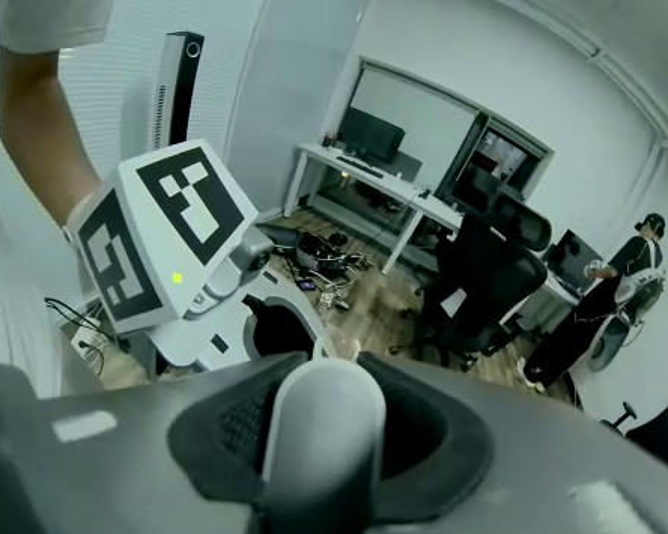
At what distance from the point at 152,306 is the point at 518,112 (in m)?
2.81

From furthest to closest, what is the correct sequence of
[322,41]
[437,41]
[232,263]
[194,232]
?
1. [437,41]
2. [322,41]
3. [232,263]
4. [194,232]

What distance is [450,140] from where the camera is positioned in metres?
2.06

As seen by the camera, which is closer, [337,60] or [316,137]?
[337,60]

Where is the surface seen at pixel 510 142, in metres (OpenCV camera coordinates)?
(1.873, -1.264, 1.832)

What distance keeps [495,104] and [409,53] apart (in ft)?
3.28

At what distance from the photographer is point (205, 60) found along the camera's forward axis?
742mm

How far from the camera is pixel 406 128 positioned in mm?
2155

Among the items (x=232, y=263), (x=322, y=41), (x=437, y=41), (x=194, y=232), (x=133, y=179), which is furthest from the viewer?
(x=437, y=41)

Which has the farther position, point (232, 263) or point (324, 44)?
point (324, 44)

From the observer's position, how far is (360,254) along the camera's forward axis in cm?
199.7

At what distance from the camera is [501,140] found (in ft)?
6.12

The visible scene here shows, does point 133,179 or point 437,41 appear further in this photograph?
point 437,41

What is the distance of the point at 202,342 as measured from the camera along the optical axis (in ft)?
0.38

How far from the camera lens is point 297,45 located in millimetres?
1134

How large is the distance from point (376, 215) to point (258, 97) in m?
2.39

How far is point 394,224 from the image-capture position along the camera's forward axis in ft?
10.55

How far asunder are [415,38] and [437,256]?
2.21 metres

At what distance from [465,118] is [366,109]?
1.09 metres

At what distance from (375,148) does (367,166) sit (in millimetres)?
209

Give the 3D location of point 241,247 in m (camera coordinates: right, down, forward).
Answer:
(-0.057, -0.012, 0.135)

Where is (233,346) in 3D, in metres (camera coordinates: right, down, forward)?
(-0.060, 0.050, 0.130)

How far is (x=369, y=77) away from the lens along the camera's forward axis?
200.6 cm
